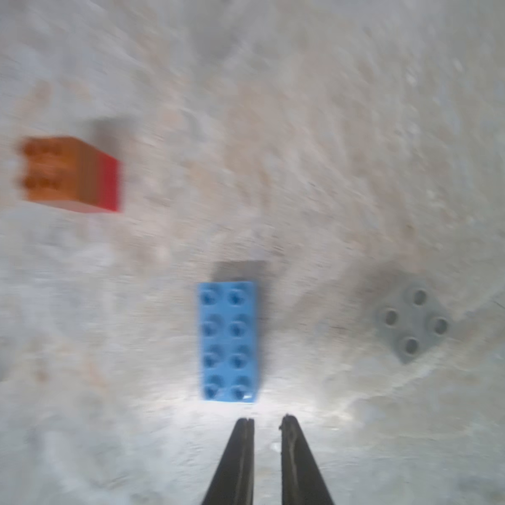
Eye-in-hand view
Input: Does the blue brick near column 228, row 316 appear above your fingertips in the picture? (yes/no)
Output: Yes.
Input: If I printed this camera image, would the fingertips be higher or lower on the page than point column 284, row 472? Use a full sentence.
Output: The fingertips are higher in the camera image.
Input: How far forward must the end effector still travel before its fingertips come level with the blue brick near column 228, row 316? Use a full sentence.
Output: Along where the gripper points, the separation between its tips and the blue brick near column 228, row 316 is 7 centimeters.
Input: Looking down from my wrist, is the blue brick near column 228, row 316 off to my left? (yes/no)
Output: yes
